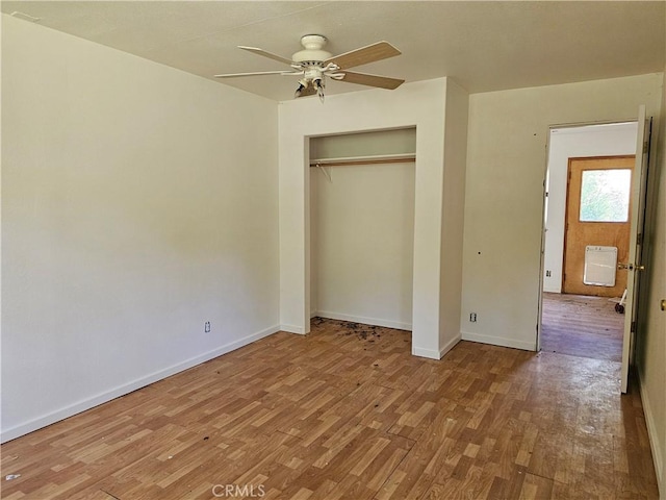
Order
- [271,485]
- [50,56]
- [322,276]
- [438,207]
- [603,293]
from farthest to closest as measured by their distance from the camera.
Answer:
[603,293]
[322,276]
[438,207]
[50,56]
[271,485]

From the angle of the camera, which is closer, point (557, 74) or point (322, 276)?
point (557, 74)

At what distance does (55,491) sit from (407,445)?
75.7 inches

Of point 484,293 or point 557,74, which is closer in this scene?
point 557,74

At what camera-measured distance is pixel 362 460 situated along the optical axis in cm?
244

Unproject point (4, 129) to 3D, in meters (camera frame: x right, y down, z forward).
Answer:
(-1.94, -0.71, 2.50)

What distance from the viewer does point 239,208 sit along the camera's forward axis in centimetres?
424

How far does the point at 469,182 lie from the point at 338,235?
170 centimetres

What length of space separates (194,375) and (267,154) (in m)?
2.35

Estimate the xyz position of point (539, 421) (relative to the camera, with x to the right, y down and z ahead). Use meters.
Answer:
(1.41, 1.17, 2.90)

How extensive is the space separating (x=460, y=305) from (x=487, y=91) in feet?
7.24

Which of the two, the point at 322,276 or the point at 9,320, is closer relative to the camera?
the point at 9,320

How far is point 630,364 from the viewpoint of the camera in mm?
3803

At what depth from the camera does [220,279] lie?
407cm

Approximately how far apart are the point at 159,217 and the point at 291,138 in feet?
5.92

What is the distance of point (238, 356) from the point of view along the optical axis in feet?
13.4

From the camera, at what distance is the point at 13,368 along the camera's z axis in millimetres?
2602

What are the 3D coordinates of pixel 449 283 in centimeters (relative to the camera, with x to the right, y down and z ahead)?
(114, 33, 419)

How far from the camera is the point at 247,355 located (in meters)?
4.12

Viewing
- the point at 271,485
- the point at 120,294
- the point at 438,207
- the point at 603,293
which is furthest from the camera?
the point at 603,293

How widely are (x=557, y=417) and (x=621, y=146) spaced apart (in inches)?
214

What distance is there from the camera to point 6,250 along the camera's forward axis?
255cm

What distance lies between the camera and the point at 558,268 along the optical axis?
7.15 meters
